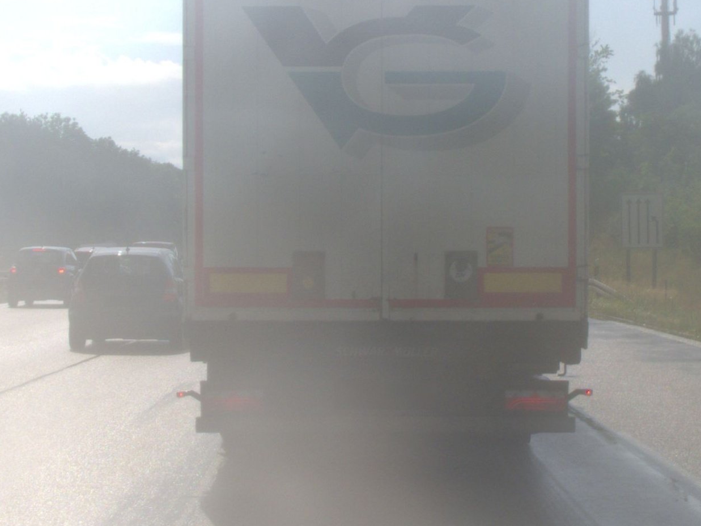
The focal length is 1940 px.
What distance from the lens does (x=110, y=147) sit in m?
11.9

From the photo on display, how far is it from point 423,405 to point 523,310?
0.89 meters

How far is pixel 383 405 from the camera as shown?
12.3m

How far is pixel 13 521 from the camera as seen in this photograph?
1060 centimetres

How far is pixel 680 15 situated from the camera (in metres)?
12.0

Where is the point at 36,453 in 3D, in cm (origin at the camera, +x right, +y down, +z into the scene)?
(-226, 136, 1390)

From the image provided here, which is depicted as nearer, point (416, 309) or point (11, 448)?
point (416, 309)

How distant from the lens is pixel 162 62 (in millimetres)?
11871

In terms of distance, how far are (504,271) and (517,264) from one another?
0.19 meters

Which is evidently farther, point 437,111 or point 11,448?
point 11,448

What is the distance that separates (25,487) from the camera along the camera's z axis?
39.8 ft

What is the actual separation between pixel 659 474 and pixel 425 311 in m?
2.36

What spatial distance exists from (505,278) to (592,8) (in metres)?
1.73

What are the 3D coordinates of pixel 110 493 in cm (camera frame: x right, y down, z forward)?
(-150, 143, 1209)

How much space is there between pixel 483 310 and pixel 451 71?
58.0 inches

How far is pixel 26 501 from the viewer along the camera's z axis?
38.4ft

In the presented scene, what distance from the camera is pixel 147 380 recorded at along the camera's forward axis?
11807 mm

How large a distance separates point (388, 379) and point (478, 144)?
3464 millimetres

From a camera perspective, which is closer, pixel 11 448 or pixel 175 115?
pixel 175 115

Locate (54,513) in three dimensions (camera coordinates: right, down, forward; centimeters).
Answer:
(-165, 139, 1078)

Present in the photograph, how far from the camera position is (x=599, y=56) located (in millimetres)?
11917
